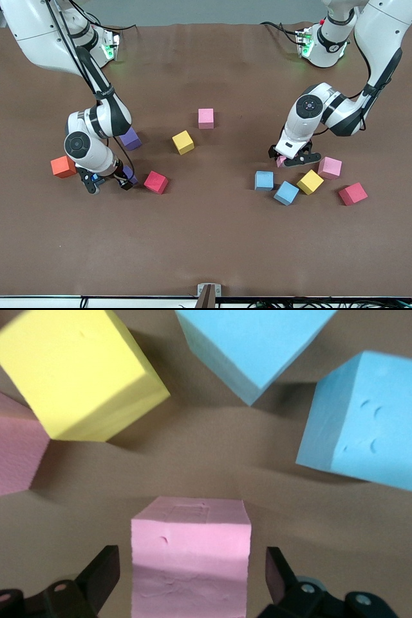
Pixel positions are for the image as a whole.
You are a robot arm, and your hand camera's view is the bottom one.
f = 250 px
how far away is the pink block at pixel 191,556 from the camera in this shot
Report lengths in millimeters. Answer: about 130 millimeters
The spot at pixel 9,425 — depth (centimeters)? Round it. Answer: about 15 centimeters
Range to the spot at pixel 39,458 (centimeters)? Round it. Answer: about 19 centimeters
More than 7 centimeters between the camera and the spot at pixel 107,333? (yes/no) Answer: yes
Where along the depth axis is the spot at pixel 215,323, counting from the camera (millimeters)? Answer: about 120 millimeters
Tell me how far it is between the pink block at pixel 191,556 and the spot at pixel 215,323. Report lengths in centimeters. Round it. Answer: about 12 centimeters
